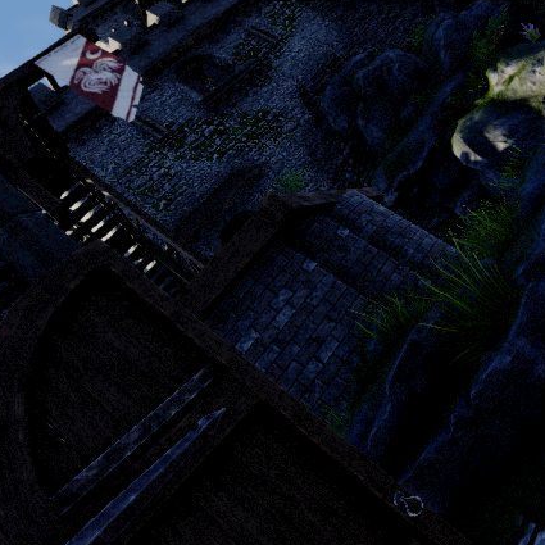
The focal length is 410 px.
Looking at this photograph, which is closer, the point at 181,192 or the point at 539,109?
the point at 539,109

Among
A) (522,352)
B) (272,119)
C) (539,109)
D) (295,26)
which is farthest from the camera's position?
(295,26)

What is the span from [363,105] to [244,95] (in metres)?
7.72

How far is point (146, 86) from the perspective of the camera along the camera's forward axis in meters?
22.5

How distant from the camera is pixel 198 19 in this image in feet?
79.3

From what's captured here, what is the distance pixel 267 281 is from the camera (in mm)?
6075

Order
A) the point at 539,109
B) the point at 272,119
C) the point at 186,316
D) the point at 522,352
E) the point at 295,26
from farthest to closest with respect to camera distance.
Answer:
the point at 295,26
the point at 272,119
the point at 539,109
the point at 522,352
the point at 186,316

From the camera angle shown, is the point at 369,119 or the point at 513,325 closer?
the point at 513,325

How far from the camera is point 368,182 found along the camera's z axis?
17.8 metres

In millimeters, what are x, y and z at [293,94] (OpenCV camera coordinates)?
(1162, -9740, 21565)

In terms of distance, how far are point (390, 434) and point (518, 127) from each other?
9.58 metres

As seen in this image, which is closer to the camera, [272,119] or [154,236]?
[154,236]

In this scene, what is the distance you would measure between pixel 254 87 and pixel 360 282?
1887cm

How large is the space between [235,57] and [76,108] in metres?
9.17

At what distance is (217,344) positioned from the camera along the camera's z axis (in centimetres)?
253

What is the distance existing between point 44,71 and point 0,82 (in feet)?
2.78

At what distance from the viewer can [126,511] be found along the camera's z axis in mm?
1806

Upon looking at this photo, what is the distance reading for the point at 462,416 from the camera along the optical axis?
3.63 m

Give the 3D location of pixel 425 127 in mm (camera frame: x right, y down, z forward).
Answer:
(5230, -4963, 13356)

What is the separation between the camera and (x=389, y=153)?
14727 mm

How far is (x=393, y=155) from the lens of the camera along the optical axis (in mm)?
14177

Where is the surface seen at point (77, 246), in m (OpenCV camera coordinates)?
(-1.65, -0.23, 3.59)

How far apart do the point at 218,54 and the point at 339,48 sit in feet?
22.8
